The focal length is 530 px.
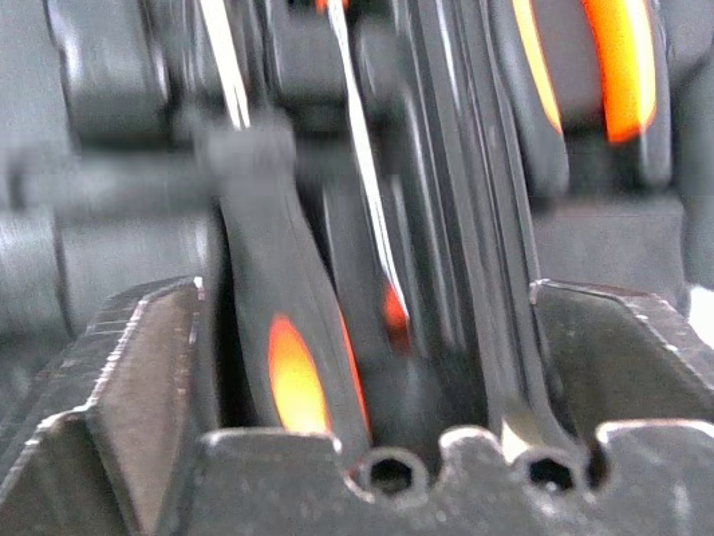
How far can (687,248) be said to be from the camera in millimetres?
154

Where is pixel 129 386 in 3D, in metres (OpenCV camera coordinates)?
(-0.028, 0.015, 0.064)

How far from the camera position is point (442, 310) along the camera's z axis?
0.135 m

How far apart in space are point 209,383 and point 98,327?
4.1 cm

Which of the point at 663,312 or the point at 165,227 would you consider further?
the point at 165,227

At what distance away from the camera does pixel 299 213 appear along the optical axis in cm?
12.5

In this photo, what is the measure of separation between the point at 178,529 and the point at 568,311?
0.254ft

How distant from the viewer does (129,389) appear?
6.4 centimetres

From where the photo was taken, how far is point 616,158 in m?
0.155

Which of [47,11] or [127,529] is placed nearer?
[127,529]

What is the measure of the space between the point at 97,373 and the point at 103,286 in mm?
57

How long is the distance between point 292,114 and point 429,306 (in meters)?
0.059

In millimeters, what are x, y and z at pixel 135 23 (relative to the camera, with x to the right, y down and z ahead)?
(-52, -58, 123)

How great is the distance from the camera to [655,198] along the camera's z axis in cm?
15.4

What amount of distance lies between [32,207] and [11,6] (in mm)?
55

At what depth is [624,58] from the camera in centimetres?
15.5

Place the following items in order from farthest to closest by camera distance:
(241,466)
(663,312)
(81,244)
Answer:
(81,244)
(663,312)
(241,466)

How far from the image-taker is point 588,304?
8.9cm

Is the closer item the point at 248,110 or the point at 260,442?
the point at 260,442

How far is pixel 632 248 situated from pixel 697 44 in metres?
0.068

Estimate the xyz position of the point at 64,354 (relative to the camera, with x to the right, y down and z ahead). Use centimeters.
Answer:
(-3.7, 1.1, 6.5)

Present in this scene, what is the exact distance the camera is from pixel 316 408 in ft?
0.376

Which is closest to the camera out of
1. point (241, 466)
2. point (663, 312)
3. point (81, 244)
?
point (241, 466)
